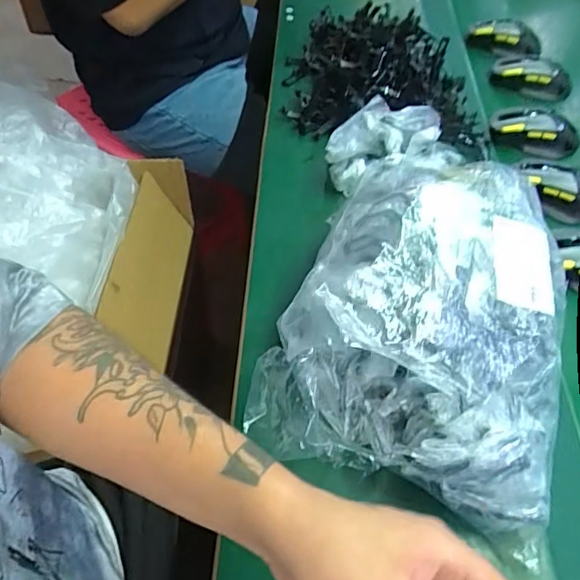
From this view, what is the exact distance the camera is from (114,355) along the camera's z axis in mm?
334

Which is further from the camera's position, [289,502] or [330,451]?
[330,451]

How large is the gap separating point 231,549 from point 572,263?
16.02 inches

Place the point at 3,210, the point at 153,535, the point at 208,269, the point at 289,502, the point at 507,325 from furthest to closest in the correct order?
the point at 208,269 → the point at 3,210 → the point at 153,535 → the point at 507,325 → the point at 289,502

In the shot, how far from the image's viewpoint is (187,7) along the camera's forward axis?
81.1 cm

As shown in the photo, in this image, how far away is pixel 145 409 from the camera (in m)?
0.31

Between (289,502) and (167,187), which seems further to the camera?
(167,187)

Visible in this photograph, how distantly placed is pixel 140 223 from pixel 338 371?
0.64m

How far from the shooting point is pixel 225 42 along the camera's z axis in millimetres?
875

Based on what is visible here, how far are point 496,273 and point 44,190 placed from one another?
1.931 ft

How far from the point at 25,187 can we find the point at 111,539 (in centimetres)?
46.3

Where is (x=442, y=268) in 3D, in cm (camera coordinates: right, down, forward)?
(10.9, -1.6, 35.5)

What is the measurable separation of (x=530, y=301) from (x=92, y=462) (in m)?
0.32

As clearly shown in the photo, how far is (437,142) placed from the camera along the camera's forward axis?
0.58 metres

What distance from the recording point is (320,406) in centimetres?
39.8

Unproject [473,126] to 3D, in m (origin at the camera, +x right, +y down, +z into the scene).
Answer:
(0.225, -0.201, 0.612)

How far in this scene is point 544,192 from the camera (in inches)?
21.85

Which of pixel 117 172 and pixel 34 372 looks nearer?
pixel 34 372

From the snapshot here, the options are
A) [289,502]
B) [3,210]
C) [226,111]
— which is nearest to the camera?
[289,502]

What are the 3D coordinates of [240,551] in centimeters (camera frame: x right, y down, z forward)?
(-3.5, 18.5, 35.1)

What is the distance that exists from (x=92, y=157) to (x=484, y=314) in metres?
0.63

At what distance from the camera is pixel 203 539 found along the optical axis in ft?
1.70

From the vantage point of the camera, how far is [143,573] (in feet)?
1.66
